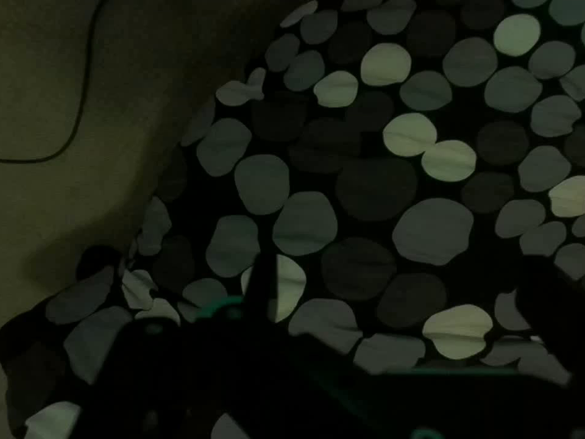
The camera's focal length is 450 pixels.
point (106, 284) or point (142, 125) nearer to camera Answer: Comparing point (106, 284) with point (142, 125), the nearer to the camera is point (106, 284).
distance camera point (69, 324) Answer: The camera's distance to point (69, 324) comes out to 69 cm.
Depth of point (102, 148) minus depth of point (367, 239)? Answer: Behind point (367, 239), at a greater camera distance, sits point (102, 148), by 64 cm.
